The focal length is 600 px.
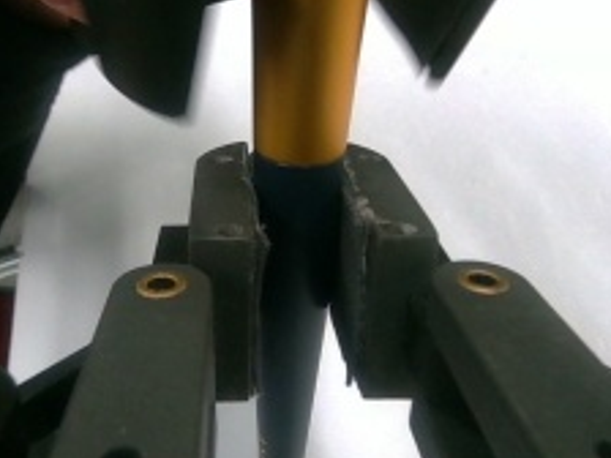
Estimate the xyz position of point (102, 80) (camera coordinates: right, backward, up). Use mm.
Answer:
(-134, -376, 98)

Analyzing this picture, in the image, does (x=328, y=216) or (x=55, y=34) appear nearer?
(x=328, y=216)

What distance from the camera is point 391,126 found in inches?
11.41

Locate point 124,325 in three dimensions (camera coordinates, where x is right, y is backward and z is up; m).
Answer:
(-0.020, -0.063, -0.010)

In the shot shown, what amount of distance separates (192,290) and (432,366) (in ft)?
0.106

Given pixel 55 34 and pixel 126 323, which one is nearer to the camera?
pixel 126 323

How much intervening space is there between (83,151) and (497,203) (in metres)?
0.218

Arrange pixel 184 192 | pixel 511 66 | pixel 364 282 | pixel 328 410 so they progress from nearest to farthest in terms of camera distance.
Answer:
1. pixel 364 282
2. pixel 328 410
3. pixel 184 192
4. pixel 511 66

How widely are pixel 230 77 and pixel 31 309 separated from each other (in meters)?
0.173

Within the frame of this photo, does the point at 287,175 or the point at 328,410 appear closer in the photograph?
the point at 287,175

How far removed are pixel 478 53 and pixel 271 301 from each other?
264mm

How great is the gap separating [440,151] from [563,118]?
55 millimetres

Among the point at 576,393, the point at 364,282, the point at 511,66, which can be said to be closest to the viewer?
the point at 576,393

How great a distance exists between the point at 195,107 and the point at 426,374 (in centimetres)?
27.5

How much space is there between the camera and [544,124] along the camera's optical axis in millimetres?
273

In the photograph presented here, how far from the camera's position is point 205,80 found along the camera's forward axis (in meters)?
0.345

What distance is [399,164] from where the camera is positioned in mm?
269

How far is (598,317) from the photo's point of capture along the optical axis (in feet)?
0.662

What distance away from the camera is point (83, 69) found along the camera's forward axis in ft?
1.284

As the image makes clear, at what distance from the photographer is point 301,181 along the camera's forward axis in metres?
0.087

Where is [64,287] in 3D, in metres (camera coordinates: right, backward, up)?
(-0.106, -0.252, -0.026)

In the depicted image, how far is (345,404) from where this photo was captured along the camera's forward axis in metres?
0.194

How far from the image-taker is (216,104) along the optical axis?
0.326 metres
